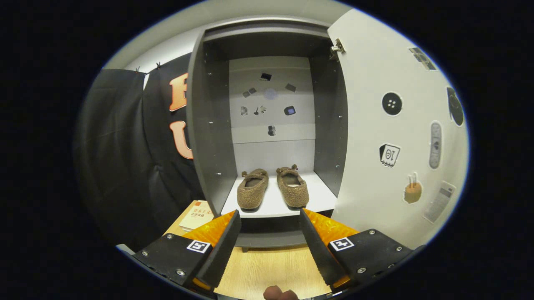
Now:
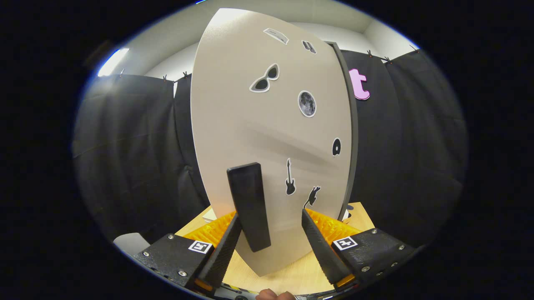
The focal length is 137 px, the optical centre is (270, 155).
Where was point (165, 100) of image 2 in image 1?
[134, 93]
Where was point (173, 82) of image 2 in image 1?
[145, 74]
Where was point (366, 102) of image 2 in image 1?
hidden
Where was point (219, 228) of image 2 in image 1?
on the gripper
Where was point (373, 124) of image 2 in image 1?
hidden
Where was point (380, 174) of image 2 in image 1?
hidden
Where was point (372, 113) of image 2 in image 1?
hidden
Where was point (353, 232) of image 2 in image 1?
on the gripper
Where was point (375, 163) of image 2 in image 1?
hidden
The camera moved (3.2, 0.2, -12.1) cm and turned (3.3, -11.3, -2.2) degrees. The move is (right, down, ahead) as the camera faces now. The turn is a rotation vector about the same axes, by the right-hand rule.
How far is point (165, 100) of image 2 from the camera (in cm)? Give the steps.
In image 1: (134, 93)
Lens distortion: too large to triangulate
Depth ≈ 82.1 cm
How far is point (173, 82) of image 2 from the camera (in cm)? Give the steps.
In image 1: (145, 74)
Lens distortion: too large to triangulate
Depth ≈ 86.9 cm
